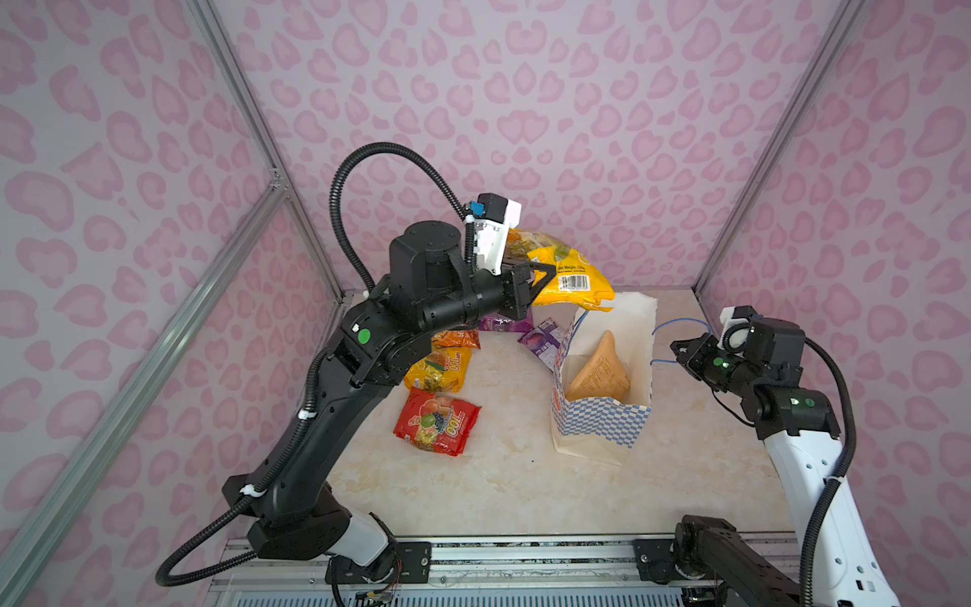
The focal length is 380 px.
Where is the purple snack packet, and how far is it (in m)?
(546, 340), 1.067 m
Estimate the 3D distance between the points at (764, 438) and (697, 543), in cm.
26.9
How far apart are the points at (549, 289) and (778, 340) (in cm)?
31.3
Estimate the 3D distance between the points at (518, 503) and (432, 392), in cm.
33.2
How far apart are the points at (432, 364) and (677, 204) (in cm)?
79.4
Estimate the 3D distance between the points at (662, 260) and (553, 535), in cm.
85.6
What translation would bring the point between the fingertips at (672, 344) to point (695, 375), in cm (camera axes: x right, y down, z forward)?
-0.1, 4.8, -8.7
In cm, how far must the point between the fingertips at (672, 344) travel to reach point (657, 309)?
10.5
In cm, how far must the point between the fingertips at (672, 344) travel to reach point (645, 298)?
15.0
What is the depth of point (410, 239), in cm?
37.6
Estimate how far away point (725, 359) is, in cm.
60.4
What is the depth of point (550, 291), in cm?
51.7
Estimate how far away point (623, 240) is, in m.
1.126
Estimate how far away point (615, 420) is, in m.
0.740
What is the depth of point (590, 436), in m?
0.813
